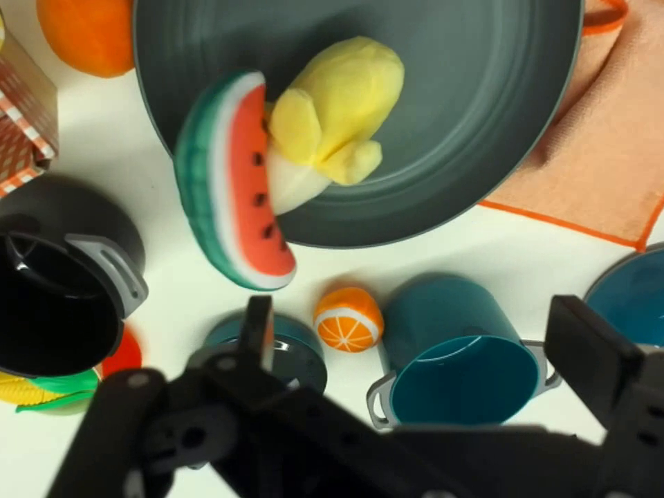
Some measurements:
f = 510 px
Please determine how far apart pixel (662, 299) and pixel (114, 214) are.
[A] 19.5 centimeters [B] 41.3 centimeters
Answer: [B]
Please determine how far apart pixel (481, 445) and pixel (177, 37) are.
[A] 59.6 centimeters [B] 128.8 centimeters [C] 27.5 centimeters
Answer: [C]
Please determine how far apart pixel (495, 81) and pixel (535, 140) are.
[A] 1.0 centimeters [B] 2.7 centimeters [C] 1.6 centimeters [D] 4.5 centimeters
Answer: [D]
Give me the depth of pixel (180, 338).
[A] 43.3 centimeters [B] 11.0 centimeters [C] 21.9 centimeters [D] 85.9 centimeters
Answer: [A]
How far is pixel (662, 299) from where the picture was taken?
[A] 87.6 centimeters [B] 40.4 centimeters
Answer: [B]
